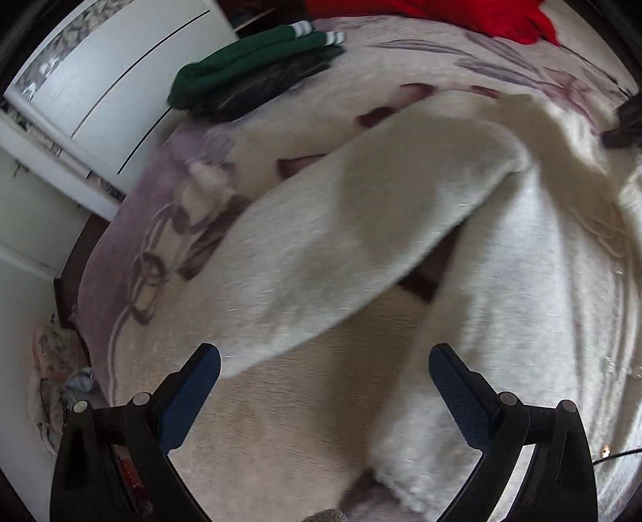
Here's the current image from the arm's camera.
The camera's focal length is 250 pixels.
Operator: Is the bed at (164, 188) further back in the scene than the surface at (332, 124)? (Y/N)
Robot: Y
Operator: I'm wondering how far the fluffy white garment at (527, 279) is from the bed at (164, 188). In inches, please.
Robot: 21.1 inches
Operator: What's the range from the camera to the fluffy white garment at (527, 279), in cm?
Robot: 15.5 centimeters
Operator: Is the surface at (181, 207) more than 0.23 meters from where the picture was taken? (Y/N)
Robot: Y
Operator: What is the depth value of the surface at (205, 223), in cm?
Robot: 31.9 centimeters
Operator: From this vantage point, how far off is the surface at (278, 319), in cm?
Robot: 19.5 centimeters
